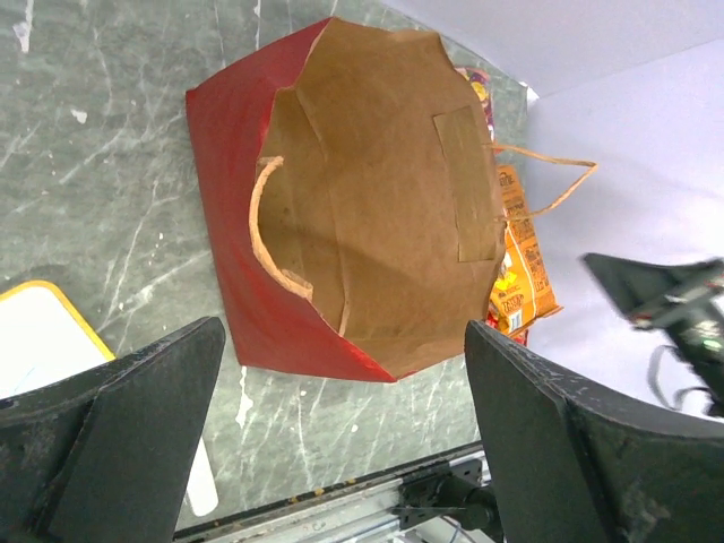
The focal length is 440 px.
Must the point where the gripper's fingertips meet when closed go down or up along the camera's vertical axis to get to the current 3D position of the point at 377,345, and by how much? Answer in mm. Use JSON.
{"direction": "down", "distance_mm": 55}

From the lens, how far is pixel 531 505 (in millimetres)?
88

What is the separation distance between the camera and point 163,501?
107mm

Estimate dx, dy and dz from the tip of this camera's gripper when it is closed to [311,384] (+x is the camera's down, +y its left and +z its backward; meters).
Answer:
(0.127, 0.067, -0.440)

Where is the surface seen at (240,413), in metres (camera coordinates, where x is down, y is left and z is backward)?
(0.166, 0.144, -0.527)

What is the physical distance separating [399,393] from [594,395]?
2.039 ft

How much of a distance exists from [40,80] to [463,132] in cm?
39.9

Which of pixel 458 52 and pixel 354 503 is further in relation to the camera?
pixel 458 52

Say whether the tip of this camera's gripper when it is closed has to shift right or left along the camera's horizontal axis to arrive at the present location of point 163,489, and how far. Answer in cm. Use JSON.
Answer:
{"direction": "left", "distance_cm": 4.9}

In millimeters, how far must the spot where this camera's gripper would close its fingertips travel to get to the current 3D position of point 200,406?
56

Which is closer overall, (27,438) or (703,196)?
(27,438)

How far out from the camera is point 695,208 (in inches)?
28.37

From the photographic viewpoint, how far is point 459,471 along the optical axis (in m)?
0.763

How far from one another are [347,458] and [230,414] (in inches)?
7.82

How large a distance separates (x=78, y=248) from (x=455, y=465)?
0.655 m

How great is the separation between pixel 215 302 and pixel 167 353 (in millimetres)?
421

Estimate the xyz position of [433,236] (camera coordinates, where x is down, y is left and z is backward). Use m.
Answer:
(-0.041, -0.079, -0.479)

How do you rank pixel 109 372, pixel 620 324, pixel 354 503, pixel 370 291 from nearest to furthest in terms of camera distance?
pixel 109 372, pixel 370 291, pixel 354 503, pixel 620 324

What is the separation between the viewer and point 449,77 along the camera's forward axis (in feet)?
1.274

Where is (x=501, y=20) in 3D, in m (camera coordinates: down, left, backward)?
(-0.408, -0.227, -0.706)

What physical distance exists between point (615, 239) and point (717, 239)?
152mm

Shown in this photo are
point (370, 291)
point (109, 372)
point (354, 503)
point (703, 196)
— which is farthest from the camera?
point (703, 196)

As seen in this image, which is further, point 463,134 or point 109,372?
point 463,134

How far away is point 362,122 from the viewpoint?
0.488 meters

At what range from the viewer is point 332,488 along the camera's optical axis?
24.17 inches

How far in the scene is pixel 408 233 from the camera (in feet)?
1.632

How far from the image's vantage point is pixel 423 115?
439 millimetres
